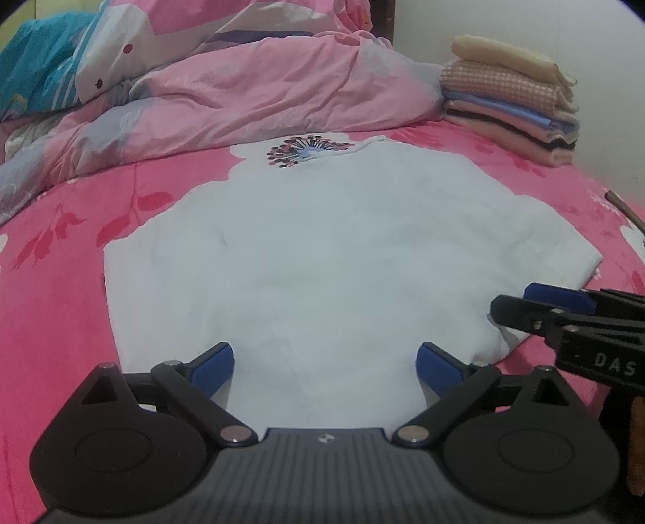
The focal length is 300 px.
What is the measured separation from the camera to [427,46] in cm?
135.3

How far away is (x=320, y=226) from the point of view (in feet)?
0.78

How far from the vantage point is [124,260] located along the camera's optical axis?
21.3 cm

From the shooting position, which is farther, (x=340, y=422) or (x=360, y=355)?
(x=360, y=355)

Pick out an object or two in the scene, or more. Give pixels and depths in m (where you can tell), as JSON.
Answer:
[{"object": "crumpled pink duvet", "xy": [258, 101], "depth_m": 0.449}, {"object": "white garment", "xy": [323, 258], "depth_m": 0.211}, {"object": "pink floral bedsheet", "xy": [53, 323]}]

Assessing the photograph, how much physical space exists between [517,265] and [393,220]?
0.11m

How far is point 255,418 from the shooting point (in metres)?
0.13

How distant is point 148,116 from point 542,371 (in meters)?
0.59

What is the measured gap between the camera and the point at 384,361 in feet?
0.51

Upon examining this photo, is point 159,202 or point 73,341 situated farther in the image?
point 159,202

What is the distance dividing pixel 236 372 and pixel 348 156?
0.27m

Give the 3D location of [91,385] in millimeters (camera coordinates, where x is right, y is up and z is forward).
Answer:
(-73, -34, 68)

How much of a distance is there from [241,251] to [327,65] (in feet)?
1.53

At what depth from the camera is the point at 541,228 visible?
237 millimetres

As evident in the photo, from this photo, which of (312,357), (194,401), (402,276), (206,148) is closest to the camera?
(194,401)

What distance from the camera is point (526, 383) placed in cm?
7.4

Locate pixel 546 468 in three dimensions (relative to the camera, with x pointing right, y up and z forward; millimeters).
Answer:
(45, -39, 39)

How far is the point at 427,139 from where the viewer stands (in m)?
0.49
